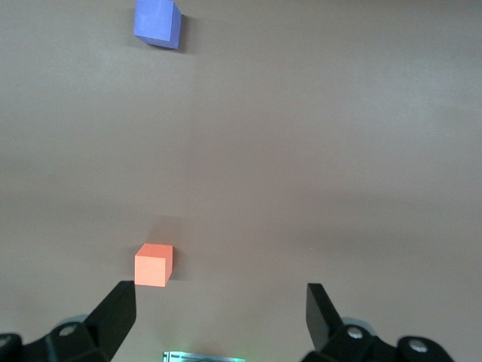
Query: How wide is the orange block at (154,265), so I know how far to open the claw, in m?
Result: around 0.075 m
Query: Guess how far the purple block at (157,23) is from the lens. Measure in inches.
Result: around 18.2 in
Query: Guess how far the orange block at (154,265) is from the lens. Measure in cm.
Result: around 56.4 cm
